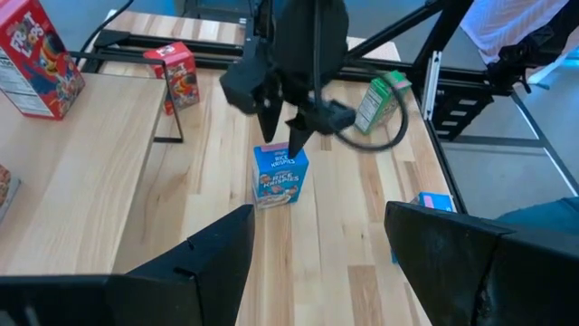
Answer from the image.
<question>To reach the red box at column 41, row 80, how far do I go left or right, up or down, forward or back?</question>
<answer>Approximately 28.9 centimetres to the left, 3.6 centimetres up and 23.6 centimetres forward.</answer>
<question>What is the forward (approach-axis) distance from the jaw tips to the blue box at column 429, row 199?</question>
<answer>Still 28.1 centimetres.</answer>
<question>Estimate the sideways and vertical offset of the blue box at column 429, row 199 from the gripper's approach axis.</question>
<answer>To center the blue box at column 429, row 199 on the tool axis, the gripper moves 18.5 centimetres to the right and 13.2 centimetres down.</answer>
